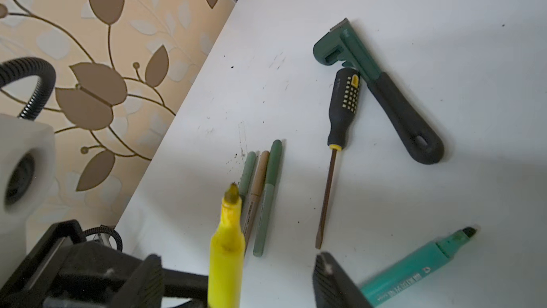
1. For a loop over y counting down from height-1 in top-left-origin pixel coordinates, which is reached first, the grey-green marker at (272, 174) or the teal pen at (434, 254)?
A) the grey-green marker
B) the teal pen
B
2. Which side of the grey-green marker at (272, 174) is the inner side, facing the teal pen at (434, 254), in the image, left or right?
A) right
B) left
A
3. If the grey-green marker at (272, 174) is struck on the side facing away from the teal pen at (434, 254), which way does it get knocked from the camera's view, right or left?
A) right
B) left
A
